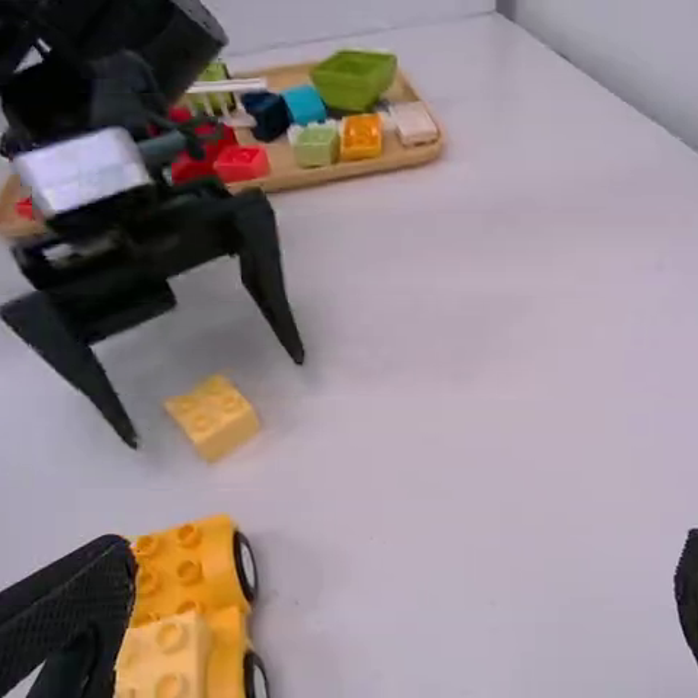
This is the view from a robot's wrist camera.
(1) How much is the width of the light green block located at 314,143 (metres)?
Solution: 0.040 m
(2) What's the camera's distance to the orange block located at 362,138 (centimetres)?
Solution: 48.0 cm
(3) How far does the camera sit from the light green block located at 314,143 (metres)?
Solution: 0.473 m
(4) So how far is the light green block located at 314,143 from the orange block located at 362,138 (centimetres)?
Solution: 4.0 cm
